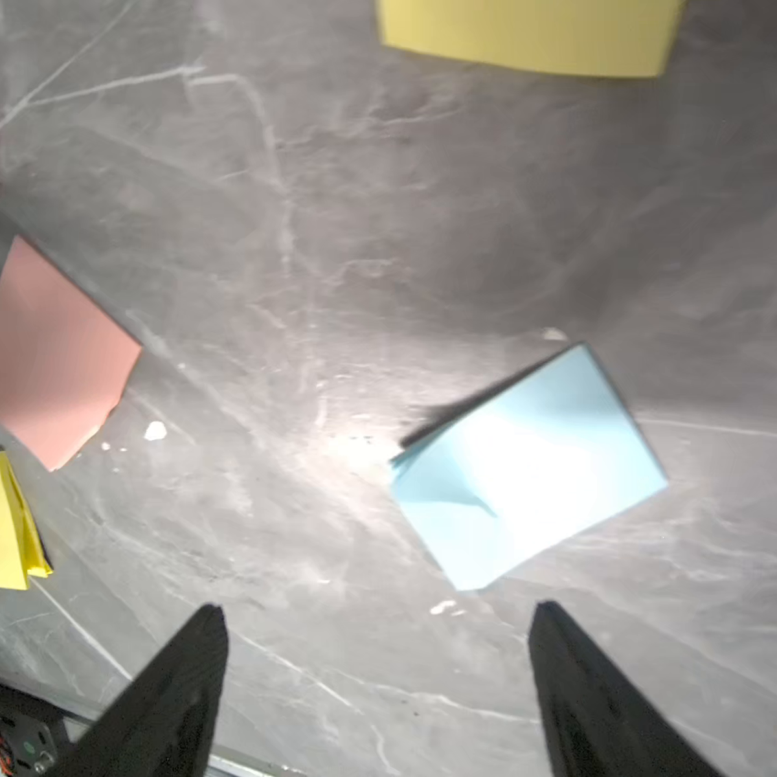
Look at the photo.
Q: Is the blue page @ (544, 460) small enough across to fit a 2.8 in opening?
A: yep
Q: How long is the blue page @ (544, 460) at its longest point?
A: around 3.2 in
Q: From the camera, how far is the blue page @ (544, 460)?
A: around 5.7 in
